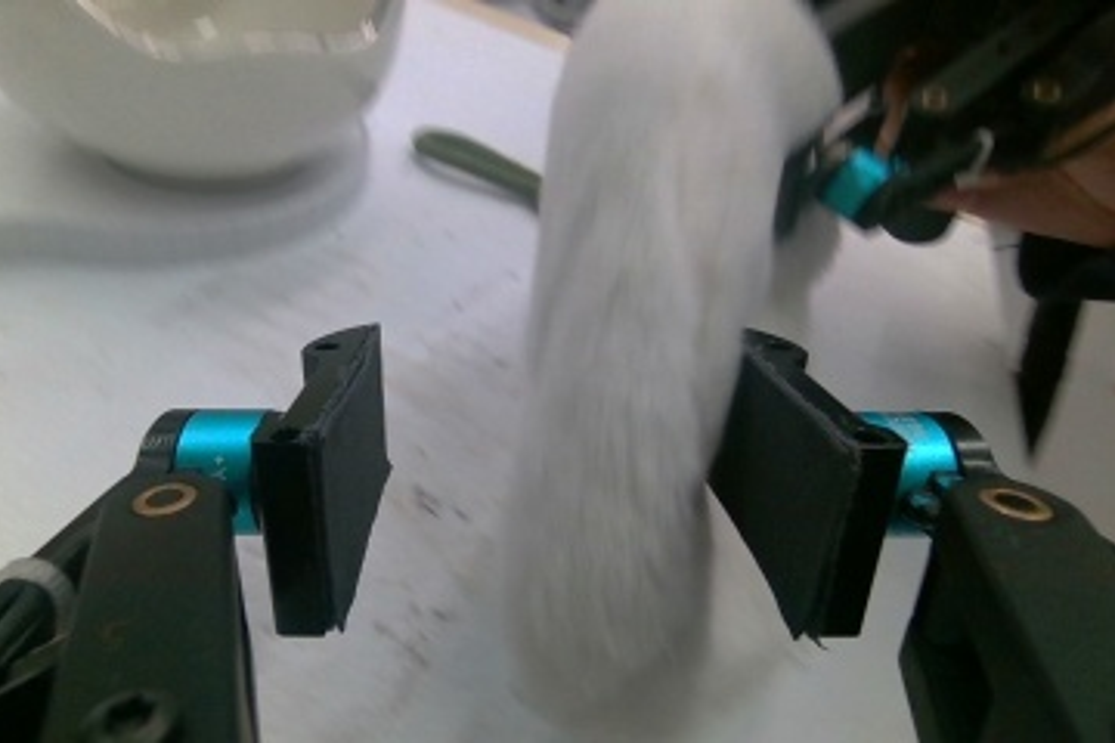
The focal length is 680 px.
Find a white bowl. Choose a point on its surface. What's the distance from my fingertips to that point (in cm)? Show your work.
Where the fingertips would meet: at (544, 416), depth ≈ 11.4 cm
White bowl: at (205, 88), depth ≈ 18.4 cm
Ahead = object depth - fingertip depth = 18.4 - 11.4 = 7.0 cm
Right of the fingertips ≈ -8.7 cm
Down from the fingertips ≈ -8.6 cm
Straight-line distance = √(ahead² + right² + down²) = √(7.0² + (-8.7)² + (-8.6)²) = 14.1 cm
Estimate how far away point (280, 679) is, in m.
0.13
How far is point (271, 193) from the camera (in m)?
0.23
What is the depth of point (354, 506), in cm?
9.3
